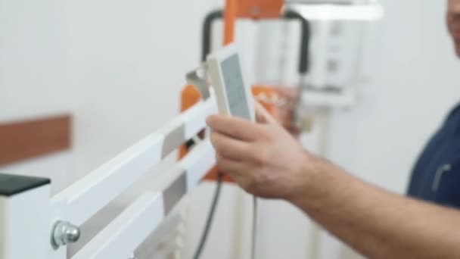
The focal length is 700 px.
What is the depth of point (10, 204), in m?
0.60
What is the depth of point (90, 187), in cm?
70.8
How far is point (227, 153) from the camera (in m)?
0.86
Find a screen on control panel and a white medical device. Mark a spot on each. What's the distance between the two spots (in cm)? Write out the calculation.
Screen on control panel: at (235, 87), depth ≈ 85.3 cm
White medical device: at (230, 83), depth ≈ 83.7 cm
Offset in the image plane ≈ 0.7 cm
Depth offset = 85.3 - 83.7 = 1.6 cm
Straight-line distance = √(offset in the image plane² + depth offset²) = √(0.7² + 1.6²) = 1.7 cm
